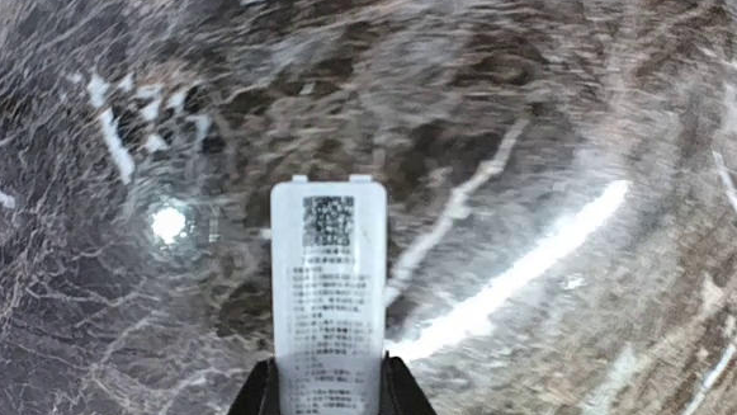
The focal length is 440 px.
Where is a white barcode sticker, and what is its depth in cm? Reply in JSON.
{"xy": [329, 226], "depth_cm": 8.9}
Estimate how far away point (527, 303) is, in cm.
13.1
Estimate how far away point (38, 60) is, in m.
0.138
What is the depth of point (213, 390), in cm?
13.5
